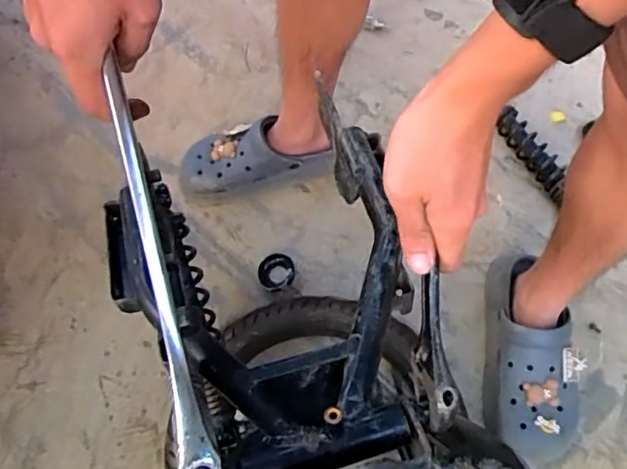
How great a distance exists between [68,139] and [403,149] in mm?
771

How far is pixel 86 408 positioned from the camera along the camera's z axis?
746 millimetres

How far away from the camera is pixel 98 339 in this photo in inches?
30.88

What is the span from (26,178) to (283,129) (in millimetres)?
443

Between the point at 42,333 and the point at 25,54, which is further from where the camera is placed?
the point at 25,54

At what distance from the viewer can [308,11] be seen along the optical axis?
0.627m

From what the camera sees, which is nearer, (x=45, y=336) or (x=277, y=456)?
(x=277, y=456)

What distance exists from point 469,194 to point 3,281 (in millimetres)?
746

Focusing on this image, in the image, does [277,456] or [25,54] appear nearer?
[277,456]

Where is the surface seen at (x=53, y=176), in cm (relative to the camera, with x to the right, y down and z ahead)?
(-42.5, -9.6, 90.5)

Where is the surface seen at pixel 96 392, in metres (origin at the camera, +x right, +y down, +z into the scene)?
(-0.297, 0.216, 0.755)

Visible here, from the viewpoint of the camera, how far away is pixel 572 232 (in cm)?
57.8

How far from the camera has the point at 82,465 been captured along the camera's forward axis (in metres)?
0.717

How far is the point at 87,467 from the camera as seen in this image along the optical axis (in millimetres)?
716

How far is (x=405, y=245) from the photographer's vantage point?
353 millimetres

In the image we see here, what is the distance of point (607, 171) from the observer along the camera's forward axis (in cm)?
51.0

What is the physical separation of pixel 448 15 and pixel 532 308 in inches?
23.58

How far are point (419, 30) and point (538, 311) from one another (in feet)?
1.897

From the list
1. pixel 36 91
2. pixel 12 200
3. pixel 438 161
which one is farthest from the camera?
pixel 36 91

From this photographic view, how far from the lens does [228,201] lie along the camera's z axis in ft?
2.770

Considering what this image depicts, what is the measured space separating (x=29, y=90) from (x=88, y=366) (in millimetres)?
526

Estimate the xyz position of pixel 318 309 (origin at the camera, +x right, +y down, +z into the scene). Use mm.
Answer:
(6, 99, 729)

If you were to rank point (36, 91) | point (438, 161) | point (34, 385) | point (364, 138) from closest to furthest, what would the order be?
point (438, 161), point (364, 138), point (34, 385), point (36, 91)
